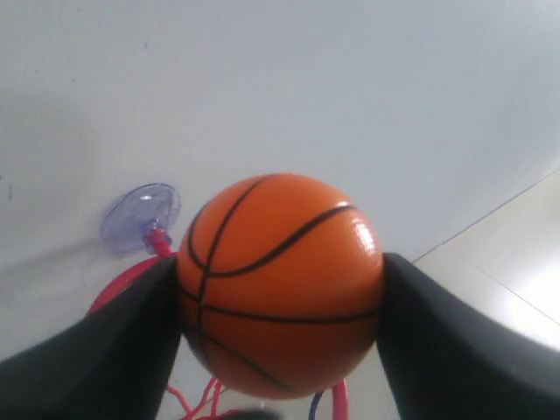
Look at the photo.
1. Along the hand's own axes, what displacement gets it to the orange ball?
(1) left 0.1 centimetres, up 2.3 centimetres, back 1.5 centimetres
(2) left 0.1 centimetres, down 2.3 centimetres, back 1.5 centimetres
1
